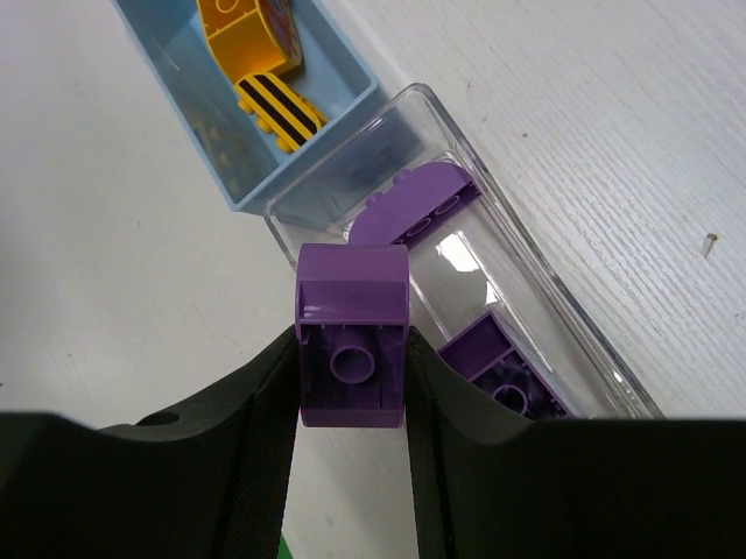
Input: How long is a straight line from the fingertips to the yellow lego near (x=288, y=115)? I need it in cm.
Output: approx 11.9 centimetres
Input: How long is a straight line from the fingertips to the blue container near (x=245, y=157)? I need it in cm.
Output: approx 12.1 centimetres
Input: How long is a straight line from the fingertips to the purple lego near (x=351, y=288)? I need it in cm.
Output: approx 2.8 centimetres
